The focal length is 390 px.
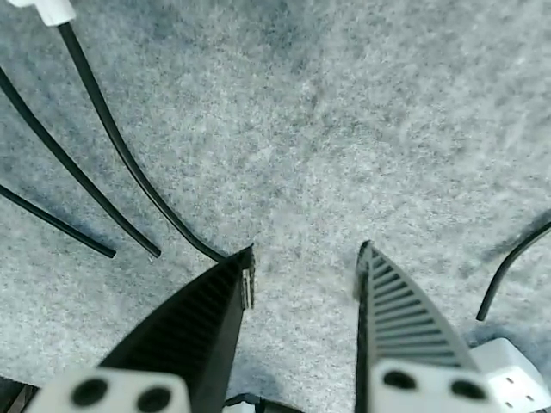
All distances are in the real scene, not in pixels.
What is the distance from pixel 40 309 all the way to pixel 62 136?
0.134 metres

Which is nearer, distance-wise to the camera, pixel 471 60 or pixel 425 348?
pixel 425 348

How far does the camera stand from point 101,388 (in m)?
0.074

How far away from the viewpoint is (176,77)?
0.177 m

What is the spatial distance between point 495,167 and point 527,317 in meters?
0.093

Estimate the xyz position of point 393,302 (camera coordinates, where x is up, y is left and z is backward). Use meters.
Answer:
(-0.025, -0.030, -0.100)

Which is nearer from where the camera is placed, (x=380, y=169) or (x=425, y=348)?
(x=425, y=348)

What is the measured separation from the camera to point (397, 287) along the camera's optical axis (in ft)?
0.346

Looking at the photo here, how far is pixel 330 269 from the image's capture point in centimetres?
21.2

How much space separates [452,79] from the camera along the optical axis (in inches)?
6.84

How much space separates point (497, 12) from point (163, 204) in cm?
17.6

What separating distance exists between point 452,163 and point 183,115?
0.427ft

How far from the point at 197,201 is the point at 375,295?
0.393 ft

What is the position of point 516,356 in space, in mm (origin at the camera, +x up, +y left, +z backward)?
(-89, -141, -228)

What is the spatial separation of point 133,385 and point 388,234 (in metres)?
0.155

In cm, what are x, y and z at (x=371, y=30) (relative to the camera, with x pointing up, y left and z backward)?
(7.5, -4.1, -16.7)

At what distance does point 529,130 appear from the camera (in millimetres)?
181

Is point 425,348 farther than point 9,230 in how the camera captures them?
No

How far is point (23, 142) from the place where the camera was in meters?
0.199

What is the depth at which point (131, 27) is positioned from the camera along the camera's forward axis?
0.169 meters

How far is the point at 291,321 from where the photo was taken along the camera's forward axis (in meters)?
0.233
